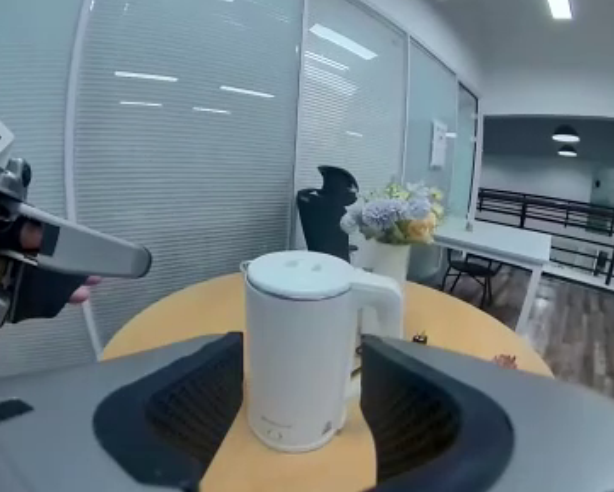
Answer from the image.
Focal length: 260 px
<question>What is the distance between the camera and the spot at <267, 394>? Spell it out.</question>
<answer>two hundred ninety-eight millimetres</answer>
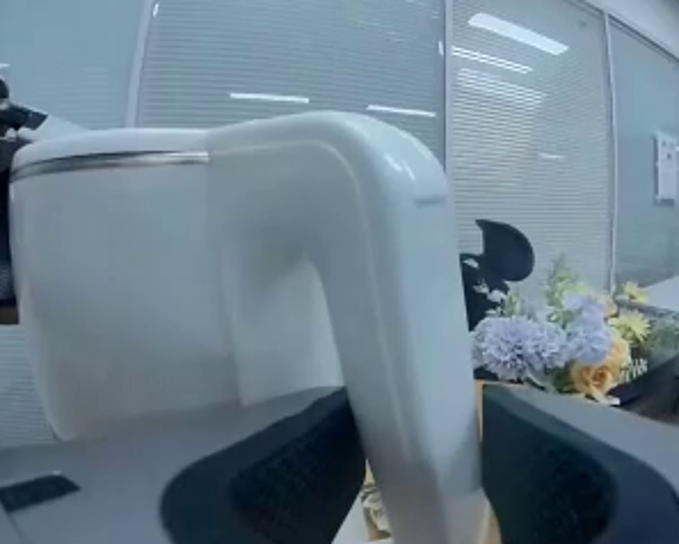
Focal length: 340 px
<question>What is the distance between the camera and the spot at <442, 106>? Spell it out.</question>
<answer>one thousand one hundred seventy-five millimetres</answer>
